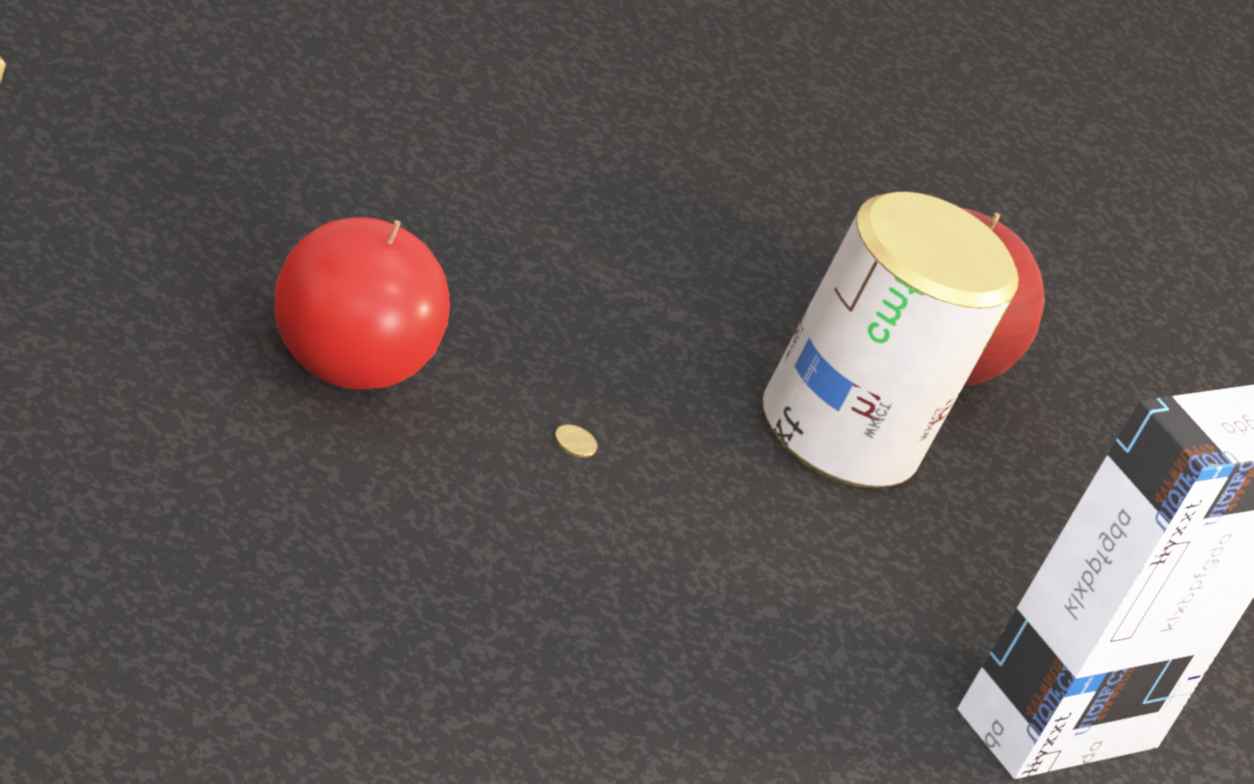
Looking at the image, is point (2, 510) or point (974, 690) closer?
point (2, 510)

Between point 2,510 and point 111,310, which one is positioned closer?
point 2,510

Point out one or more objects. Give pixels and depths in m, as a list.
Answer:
- can (890, 339): 1.672 m
- box (1129, 592): 1.547 m

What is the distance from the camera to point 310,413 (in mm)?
1614

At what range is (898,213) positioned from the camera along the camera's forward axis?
168.9 centimetres

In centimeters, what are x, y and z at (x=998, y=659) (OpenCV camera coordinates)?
(14.9, 10.7, 160.4)

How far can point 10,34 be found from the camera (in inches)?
68.51

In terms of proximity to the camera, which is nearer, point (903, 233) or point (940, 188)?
point (903, 233)

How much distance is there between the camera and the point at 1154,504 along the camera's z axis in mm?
1532

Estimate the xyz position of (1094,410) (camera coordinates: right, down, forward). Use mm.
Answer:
(215, 8, 1843)

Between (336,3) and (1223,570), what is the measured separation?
52.9cm

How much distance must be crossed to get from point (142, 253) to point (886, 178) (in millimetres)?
429

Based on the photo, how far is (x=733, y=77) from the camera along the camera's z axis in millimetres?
1950

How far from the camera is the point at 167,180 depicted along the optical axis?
1701mm

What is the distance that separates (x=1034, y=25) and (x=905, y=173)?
0.207m

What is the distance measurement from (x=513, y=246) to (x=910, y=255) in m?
0.193

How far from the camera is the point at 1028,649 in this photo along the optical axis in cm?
159.1

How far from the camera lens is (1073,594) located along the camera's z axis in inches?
61.79
